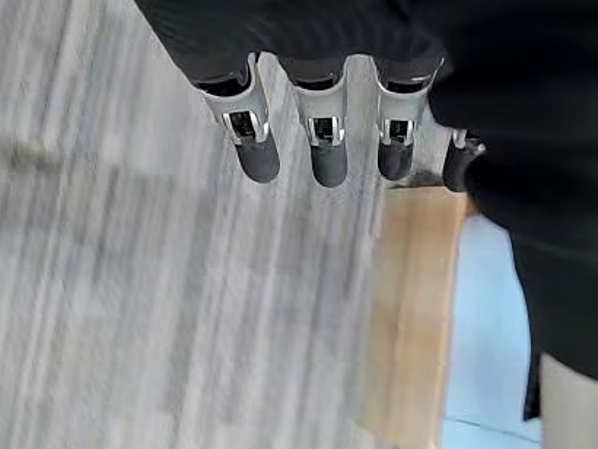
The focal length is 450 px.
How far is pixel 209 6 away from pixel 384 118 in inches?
3.49

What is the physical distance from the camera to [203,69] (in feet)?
0.366

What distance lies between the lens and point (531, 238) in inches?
2.29

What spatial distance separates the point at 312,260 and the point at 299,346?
0.133m

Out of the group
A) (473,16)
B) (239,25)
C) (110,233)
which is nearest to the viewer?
(473,16)

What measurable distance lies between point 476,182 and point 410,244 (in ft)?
2.297

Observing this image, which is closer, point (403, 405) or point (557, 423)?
point (557, 423)

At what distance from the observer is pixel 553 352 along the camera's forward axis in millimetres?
63

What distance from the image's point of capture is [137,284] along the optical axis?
0.584m

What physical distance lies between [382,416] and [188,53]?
747 millimetres

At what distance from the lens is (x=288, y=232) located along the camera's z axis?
0.684 meters

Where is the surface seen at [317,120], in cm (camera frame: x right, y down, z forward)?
(0.7, -3.5, 15.8)

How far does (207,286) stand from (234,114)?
1.657 ft

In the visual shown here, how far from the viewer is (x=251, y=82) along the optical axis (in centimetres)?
13.6

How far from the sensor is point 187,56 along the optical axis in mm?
104

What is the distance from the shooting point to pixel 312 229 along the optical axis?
70.3 centimetres

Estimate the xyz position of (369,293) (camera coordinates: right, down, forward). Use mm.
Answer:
(118, 116, 745)

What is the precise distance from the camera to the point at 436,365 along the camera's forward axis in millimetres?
667

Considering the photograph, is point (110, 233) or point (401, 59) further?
point (110, 233)

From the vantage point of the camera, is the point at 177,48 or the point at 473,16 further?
the point at 177,48

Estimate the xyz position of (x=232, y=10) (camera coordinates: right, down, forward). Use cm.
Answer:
(-1.1, -3.5, 8.2)

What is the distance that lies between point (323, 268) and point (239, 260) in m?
0.134

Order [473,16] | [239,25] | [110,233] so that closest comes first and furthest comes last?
[473,16], [239,25], [110,233]
